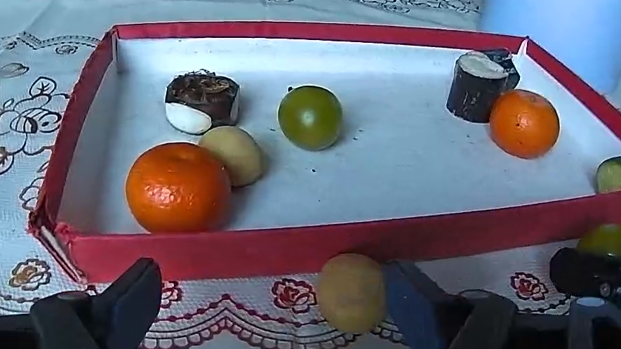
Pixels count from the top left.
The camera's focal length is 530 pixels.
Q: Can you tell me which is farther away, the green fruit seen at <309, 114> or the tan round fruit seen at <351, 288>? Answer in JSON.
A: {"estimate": "green fruit"}
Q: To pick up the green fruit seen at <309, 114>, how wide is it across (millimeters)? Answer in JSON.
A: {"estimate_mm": 33}
